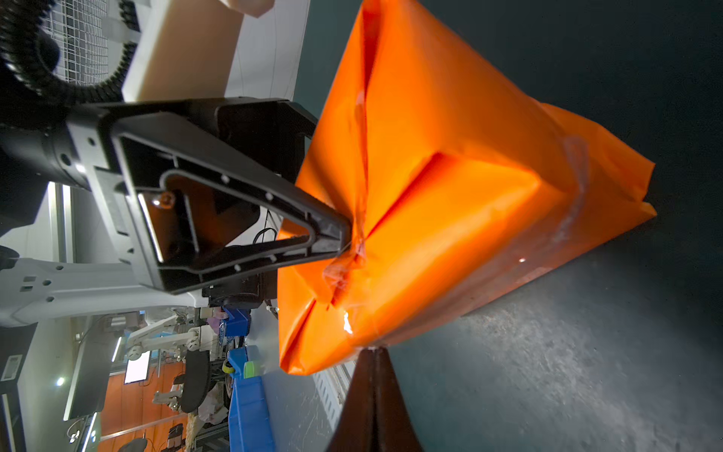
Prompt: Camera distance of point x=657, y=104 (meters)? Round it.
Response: ~0.13 meters

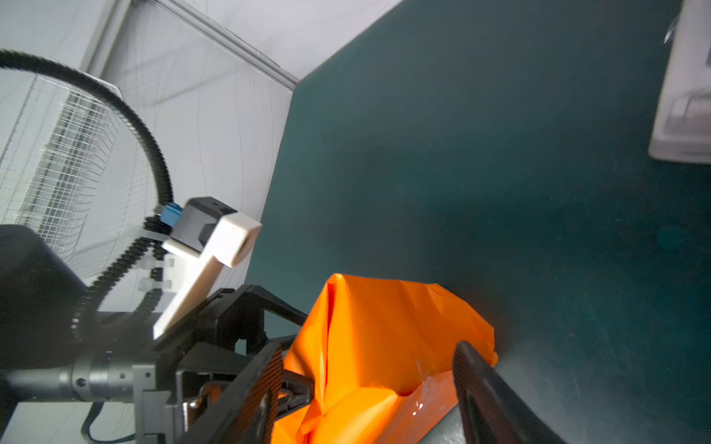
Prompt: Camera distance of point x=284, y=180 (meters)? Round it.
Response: ~0.66 meters

